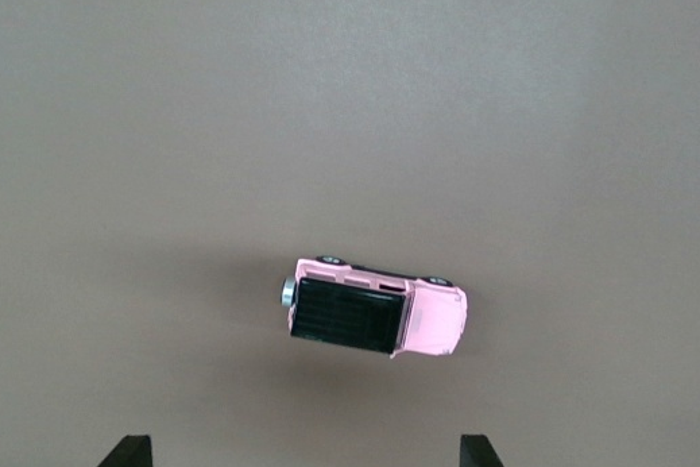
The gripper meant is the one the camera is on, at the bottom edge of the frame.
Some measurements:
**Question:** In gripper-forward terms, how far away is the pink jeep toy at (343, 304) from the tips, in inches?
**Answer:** It's 7.1 in.

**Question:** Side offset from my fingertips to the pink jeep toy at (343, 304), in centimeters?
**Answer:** Just about 1.2 cm right.

